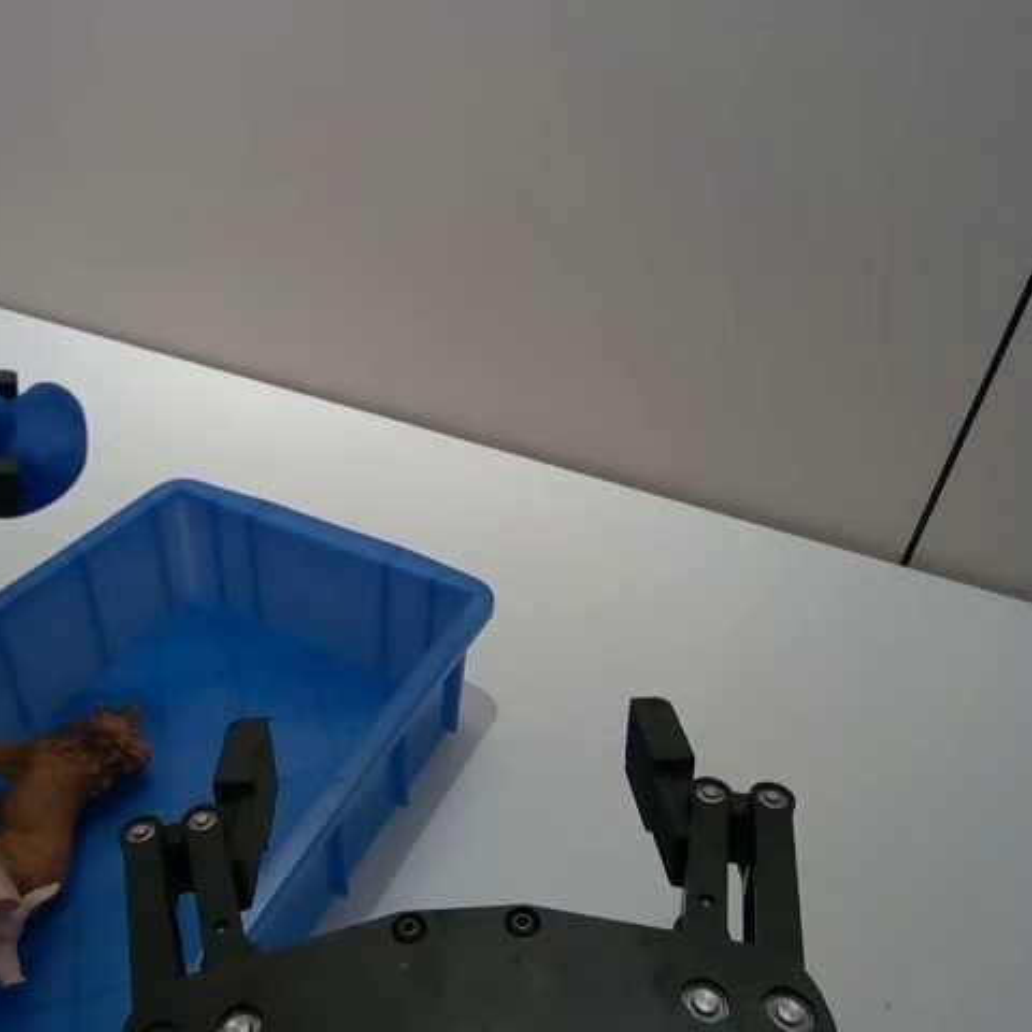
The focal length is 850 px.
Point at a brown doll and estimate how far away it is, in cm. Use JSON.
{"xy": [56, 779], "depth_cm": 31.7}
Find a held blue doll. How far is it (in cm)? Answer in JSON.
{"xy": [35, 435], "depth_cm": 27.1}
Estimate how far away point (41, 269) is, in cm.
72.3
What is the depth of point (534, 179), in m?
0.497
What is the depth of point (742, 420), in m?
0.510
